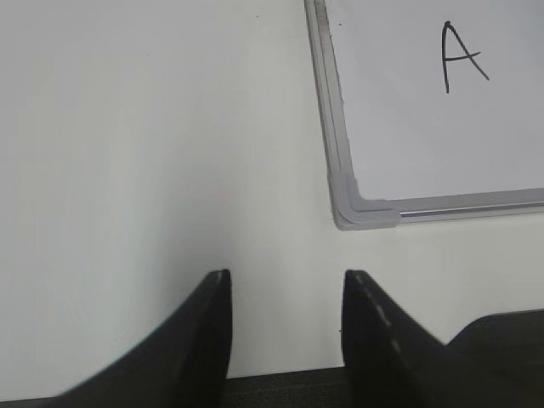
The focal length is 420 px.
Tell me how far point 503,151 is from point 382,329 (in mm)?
320

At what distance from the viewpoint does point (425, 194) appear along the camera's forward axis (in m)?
0.338

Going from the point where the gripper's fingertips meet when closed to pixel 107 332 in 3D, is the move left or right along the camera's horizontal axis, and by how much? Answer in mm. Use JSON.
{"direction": "left", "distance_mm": 124}

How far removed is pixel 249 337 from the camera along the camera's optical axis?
30.5 cm

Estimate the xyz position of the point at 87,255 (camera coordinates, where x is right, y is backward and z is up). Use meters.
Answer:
(-0.147, -0.334, -0.052)

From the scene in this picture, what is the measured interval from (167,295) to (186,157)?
4.67 inches

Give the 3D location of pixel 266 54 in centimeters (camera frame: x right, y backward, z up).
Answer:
(-0.5, -40.9, 13.2)

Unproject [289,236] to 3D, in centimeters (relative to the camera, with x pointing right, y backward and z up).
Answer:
(1.4, -33.4, -3.7)

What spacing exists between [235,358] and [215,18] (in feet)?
1.067

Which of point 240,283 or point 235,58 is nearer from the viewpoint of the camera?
point 240,283

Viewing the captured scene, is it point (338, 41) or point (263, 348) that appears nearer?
point (263, 348)

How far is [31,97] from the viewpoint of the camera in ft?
1.311

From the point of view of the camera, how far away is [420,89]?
0.379 meters

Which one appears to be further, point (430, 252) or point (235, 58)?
point (235, 58)

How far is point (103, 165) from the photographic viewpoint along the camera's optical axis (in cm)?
36.7

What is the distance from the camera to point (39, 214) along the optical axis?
0.350 metres

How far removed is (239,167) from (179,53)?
0.462ft

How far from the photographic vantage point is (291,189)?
351 millimetres

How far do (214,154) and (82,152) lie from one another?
0.118m

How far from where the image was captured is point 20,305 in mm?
320

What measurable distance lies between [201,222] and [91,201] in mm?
95

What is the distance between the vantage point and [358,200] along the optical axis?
1.103 feet

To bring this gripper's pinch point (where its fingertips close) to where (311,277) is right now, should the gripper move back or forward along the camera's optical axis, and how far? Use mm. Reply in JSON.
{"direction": "forward", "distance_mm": 201}

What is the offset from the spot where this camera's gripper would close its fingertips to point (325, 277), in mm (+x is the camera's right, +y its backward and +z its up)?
(39, -201, -32)

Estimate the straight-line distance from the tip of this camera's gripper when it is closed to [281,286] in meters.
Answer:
0.203
